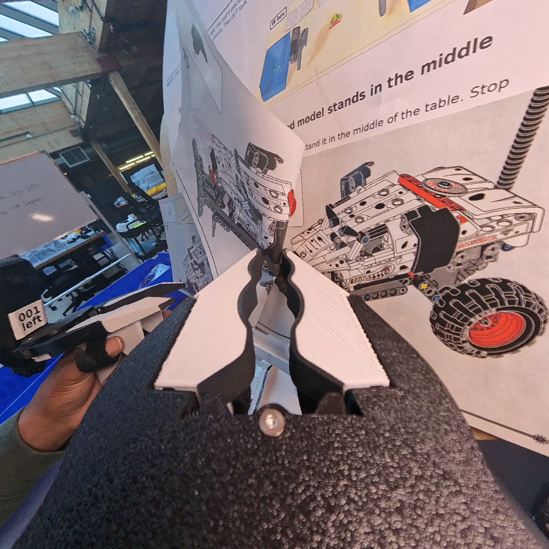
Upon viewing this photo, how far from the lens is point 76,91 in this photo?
489.2cm

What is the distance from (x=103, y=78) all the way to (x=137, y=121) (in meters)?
1.008

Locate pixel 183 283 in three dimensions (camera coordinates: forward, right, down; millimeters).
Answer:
(280, -110, 11)

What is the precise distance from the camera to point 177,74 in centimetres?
21.6

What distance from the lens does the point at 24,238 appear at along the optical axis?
1837 mm

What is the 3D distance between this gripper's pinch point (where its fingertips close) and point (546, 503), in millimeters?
260

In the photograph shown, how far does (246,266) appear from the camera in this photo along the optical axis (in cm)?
11.4

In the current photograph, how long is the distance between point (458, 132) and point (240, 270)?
0.100 m

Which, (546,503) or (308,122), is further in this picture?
(546,503)

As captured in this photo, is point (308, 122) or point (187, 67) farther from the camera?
point (187, 67)

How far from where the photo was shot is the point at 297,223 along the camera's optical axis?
141mm

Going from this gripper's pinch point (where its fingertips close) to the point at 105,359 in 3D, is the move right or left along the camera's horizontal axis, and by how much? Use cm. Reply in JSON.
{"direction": "left", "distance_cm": 17.0}

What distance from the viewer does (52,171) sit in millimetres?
1877

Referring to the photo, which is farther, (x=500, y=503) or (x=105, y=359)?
(x=105, y=359)

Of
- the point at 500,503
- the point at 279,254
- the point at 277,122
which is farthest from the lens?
the point at 279,254

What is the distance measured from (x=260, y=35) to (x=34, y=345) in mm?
317

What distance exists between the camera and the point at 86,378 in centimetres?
24.2

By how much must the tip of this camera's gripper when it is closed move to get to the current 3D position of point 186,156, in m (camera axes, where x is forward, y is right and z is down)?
(0.068, -0.085, -0.098)

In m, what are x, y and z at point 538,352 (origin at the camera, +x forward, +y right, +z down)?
(0.080, 0.092, 0.027)

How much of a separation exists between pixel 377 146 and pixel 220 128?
0.102m

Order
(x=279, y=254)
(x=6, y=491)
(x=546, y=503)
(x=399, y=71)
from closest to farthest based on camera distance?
(x=399, y=71) → (x=279, y=254) → (x=546, y=503) → (x=6, y=491)

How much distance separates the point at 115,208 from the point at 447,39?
5.890 m

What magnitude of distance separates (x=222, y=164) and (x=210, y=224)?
5.9 centimetres

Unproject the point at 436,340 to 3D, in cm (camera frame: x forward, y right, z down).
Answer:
(9.9, 7.0, 2.8)

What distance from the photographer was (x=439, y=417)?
2.23 inches

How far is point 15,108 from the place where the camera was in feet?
14.984

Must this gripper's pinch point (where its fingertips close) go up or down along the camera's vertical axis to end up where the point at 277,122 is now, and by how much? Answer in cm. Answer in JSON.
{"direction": "up", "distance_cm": 6.2}
